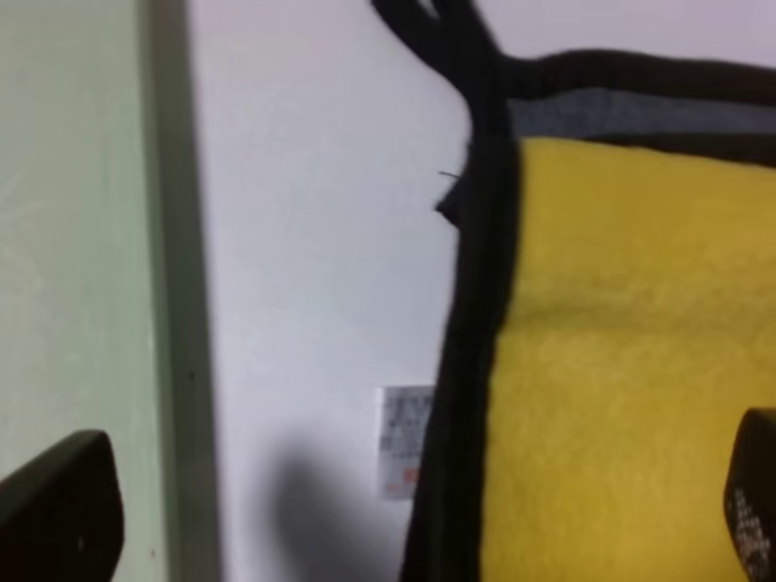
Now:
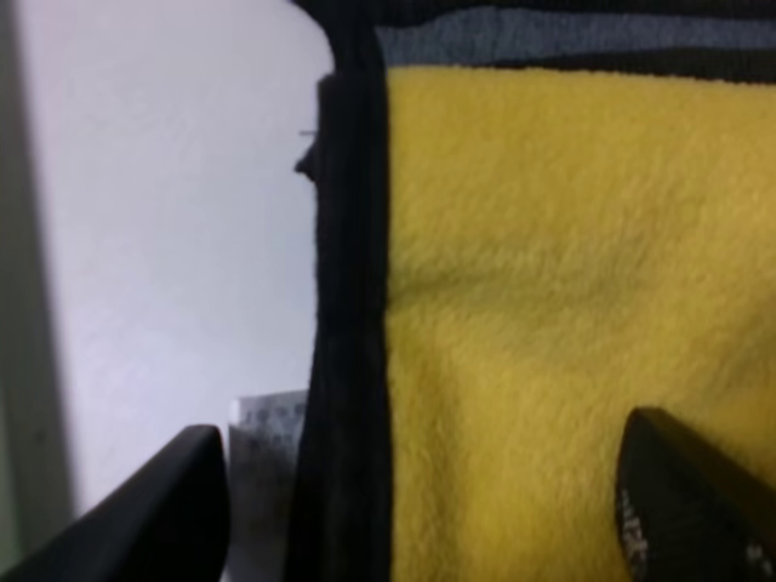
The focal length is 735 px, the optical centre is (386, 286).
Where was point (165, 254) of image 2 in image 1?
[288, 267]
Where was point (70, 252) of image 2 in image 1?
[220, 259]
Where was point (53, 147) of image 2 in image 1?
[215, 181]
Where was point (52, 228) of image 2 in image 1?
[208, 240]
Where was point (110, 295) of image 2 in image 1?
[245, 294]
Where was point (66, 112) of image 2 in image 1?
[226, 155]
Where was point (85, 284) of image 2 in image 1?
[228, 284]
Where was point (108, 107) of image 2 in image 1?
[257, 154]
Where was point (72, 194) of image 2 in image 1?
[225, 217]
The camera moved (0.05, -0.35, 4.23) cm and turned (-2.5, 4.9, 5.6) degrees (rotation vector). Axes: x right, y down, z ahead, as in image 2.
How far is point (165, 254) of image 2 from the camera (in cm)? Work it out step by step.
Same point in image 1: (288, 267)
Lens distortion: small
Corrected for the turn = (288, 267) rotated by (2.5, -4.9, -5.6) degrees = (220, 247)
Disparity in x = 220 - 165 = 55 px
Pixels from centre = 220 - 386 = -166 px
Depth = (focal length * move right - pixels from centre * move ahead) / disparity = (735 * 0.05 - (-166) * 4.23) / 55 = (36.75 - (-702.18)) / 55 = 738.93 / 55 = 13.4 cm
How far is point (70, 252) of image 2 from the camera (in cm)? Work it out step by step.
Same point in image 1: (220, 259)
Lens distortion: small
Corrected for the turn = (220, 259) rotated by (2.5, -4.9, -5.6) degrees = (149, 246)
Disparity in x = 149 - 70 = 79 px
Pixels from centre = 149 - 386 = -237 px
Depth = (focal length * move right - pixels from centre * move ahead) / disparity = (735 * 0.05 - (-237) * 4.23) / 79 = (36.75 - (-1002.51)) / 79 = 1039.26 / 79 = 13.2 cm
